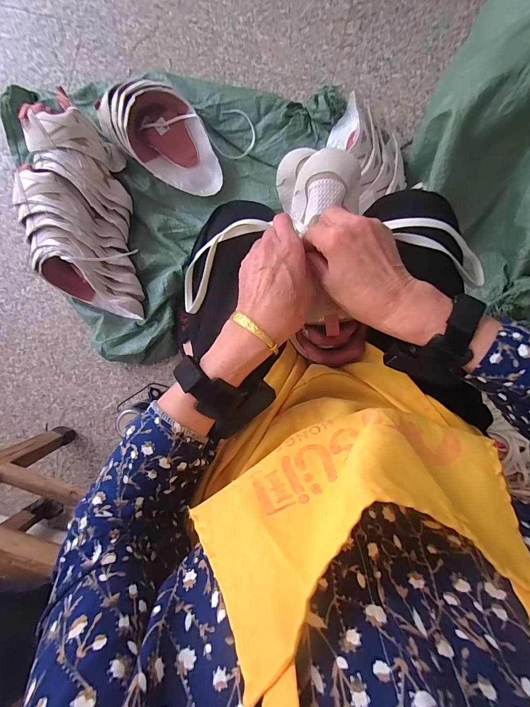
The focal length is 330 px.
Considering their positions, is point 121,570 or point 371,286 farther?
point 371,286

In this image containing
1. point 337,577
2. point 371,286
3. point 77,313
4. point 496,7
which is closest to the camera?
point 337,577

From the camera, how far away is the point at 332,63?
0.805 metres

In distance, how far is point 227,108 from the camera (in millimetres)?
767

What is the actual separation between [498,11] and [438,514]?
0.869 meters

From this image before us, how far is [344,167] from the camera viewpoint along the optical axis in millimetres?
361

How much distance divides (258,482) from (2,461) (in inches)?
23.36

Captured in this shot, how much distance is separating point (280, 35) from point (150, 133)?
41.7 centimetres

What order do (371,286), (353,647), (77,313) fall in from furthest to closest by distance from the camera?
(77,313), (371,286), (353,647)

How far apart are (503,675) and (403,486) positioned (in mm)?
89

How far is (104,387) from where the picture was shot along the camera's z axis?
0.832 m

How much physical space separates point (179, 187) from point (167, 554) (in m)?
0.737

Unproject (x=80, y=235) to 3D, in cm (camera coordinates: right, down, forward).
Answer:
(-39.1, -25.0, 69.7)

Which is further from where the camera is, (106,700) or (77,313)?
(77,313)

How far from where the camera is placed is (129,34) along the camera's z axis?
823 mm

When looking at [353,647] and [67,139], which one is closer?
[353,647]

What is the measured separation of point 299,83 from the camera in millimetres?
809

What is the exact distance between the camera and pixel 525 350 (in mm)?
254

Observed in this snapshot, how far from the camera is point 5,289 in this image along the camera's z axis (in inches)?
33.57

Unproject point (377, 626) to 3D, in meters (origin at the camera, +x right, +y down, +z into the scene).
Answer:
(0.058, 0.140, 0.168)

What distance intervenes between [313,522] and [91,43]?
1.182 m

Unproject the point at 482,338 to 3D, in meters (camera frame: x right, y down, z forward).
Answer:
(0.176, -0.012, 0.266)

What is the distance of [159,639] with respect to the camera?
0.194 metres
